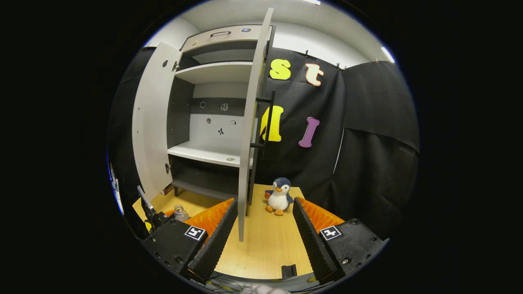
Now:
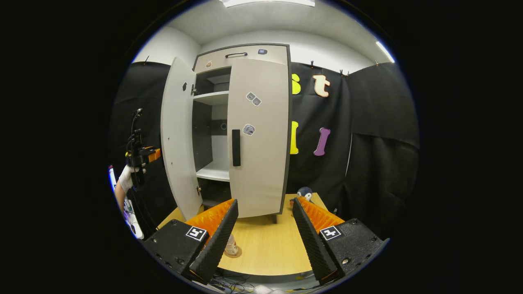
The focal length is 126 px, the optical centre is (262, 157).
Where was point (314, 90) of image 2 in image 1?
[305, 77]
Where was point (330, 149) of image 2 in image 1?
[318, 142]
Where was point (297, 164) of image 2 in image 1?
[279, 154]
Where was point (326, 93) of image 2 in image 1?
[318, 83]
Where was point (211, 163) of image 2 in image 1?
[187, 142]
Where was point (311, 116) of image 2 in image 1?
[299, 103]
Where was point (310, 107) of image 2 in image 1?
[299, 94]
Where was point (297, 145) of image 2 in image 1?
[279, 132]
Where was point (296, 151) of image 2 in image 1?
[278, 138]
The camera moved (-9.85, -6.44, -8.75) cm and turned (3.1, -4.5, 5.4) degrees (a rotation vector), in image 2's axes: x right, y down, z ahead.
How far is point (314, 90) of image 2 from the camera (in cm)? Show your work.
Same point in image 1: (305, 77)
Lens distortion: too large to triangulate
Depth by eye ≈ 83.7 cm
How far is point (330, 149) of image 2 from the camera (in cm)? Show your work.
Same point in image 1: (318, 142)
Lens distortion: too large to triangulate
Depth by eye ≈ 101.7 cm
